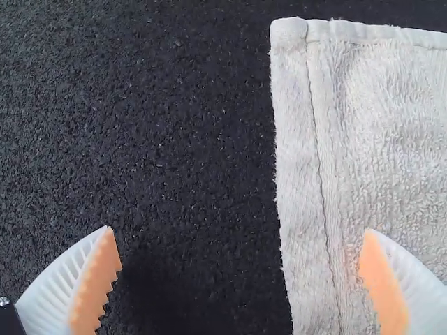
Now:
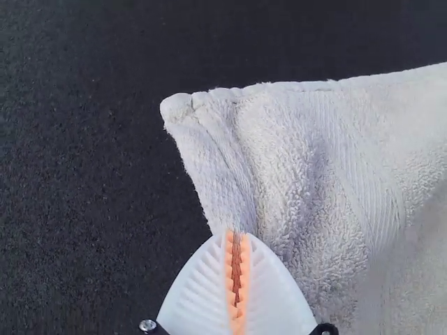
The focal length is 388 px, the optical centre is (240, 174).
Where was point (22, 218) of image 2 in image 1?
[31, 185]
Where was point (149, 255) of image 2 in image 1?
[221, 261]
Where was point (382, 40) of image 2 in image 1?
out of view
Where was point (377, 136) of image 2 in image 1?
out of view
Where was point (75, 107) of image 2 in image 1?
[126, 33]
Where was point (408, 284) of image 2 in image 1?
out of view
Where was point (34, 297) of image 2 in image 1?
hidden
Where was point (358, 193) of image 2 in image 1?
out of view
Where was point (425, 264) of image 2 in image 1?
out of view
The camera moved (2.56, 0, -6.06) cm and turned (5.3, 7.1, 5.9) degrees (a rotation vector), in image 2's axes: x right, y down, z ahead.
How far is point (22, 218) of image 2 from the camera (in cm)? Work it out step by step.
Match in image 1: (31, 185)
Lens distortion: too large to triangulate
Depth ≈ 16.9 cm
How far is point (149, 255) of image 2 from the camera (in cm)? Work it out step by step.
Match in image 1: (221, 261)
Lens distortion: too large to triangulate
Depth ≈ 16.8 cm
